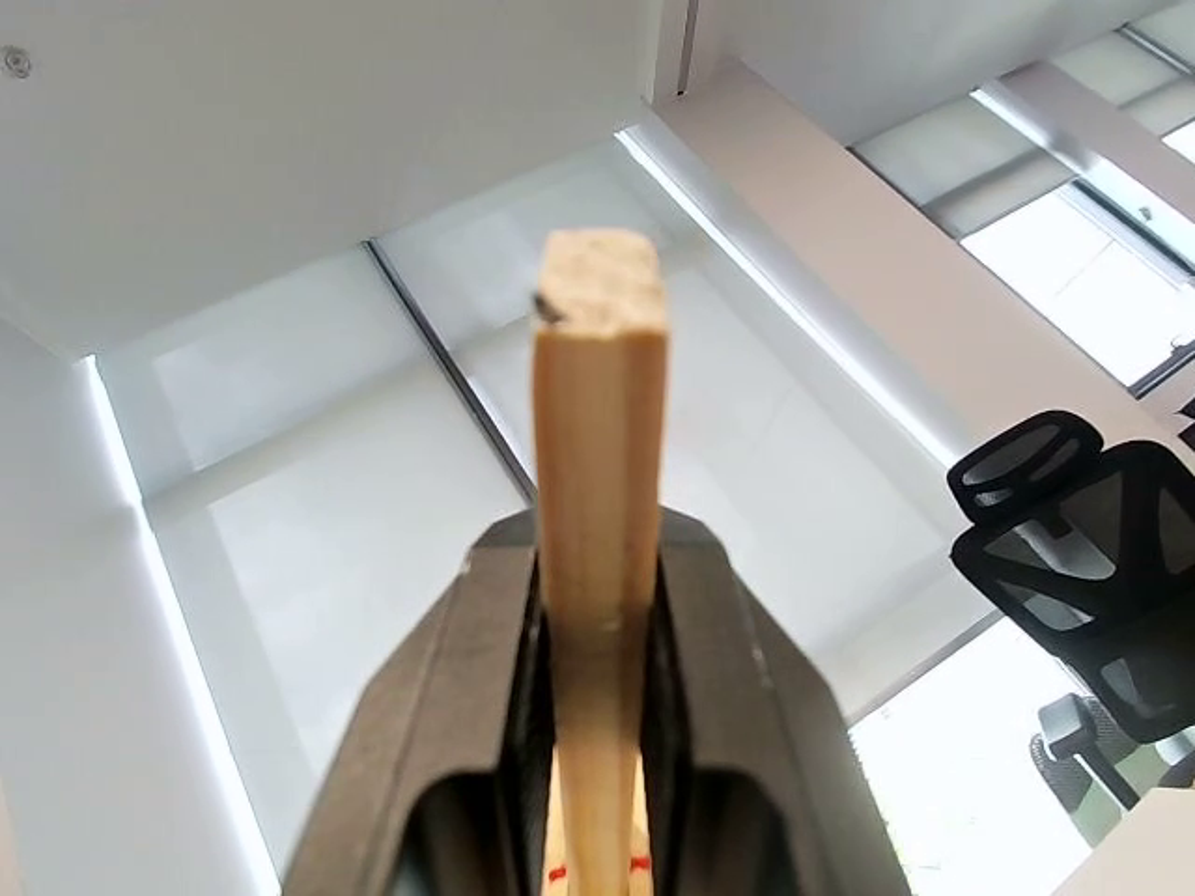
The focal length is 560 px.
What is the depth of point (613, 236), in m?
0.073
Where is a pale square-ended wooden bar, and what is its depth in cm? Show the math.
Location: (600, 560)
Edge pixels: (538, 561), (656, 561)
Size in pixels = 656 - 538 = 118 px
Real size ≈ 1.4 cm
Depth = focal length * real size / size in pixels = 560 * 1.4 / 118 = 6.6 cm
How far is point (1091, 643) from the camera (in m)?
1.200
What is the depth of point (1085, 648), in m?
1.198
